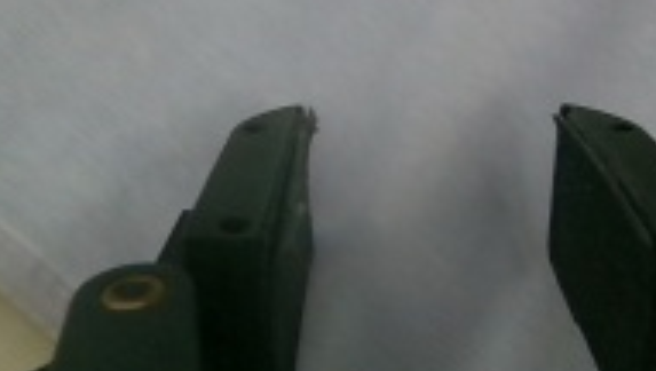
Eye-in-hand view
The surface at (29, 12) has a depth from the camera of 13 cm.
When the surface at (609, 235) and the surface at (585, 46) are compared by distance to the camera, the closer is the surface at (609, 235).
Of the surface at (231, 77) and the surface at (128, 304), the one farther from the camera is the surface at (231, 77).
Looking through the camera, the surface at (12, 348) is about 12 cm away.
